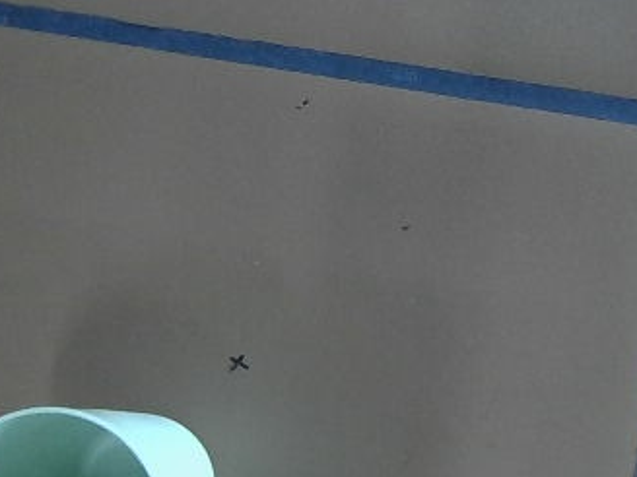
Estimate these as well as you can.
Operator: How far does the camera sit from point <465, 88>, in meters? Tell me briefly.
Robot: Somewhere near 0.355 metres.
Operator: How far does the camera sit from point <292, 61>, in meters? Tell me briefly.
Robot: Somewhere near 0.369 metres.
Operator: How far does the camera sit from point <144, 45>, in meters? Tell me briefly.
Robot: Somewhere near 0.380 metres.
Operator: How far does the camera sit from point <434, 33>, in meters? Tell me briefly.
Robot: Somewhere near 0.359 metres.
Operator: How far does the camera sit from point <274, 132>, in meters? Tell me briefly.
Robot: Somewhere near 0.367 metres.
